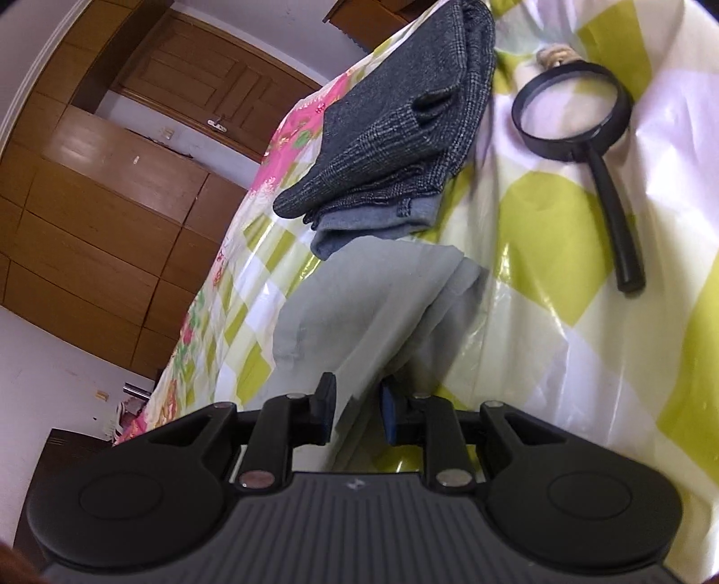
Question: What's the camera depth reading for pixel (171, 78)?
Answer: About 212.0 cm.

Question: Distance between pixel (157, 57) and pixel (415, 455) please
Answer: About 338.2 cm.

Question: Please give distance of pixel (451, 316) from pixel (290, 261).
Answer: About 26.5 cm.

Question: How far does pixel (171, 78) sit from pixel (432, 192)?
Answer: About 315.1 cm.

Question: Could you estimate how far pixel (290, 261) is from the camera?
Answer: About 37.2 cm.

